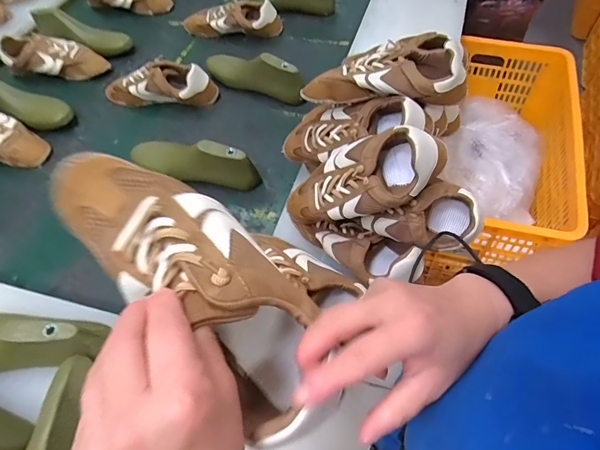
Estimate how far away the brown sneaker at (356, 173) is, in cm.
54.4
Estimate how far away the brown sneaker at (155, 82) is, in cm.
86.0
